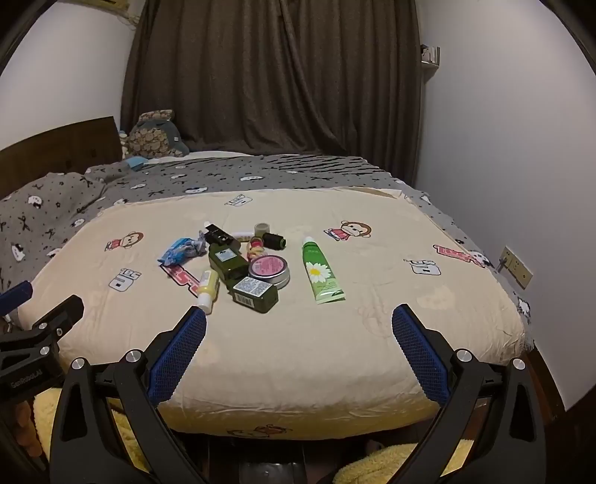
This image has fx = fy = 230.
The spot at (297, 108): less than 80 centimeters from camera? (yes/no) no
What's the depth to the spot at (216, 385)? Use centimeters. approximately 23.0 centimeters
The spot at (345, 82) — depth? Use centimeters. approximately 142.0 centimeters
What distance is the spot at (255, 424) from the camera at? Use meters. approximately 0.245 meters
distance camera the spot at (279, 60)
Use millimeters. approximately 1233 millimeters
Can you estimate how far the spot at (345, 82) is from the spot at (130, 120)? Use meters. approximately 1.843 meters
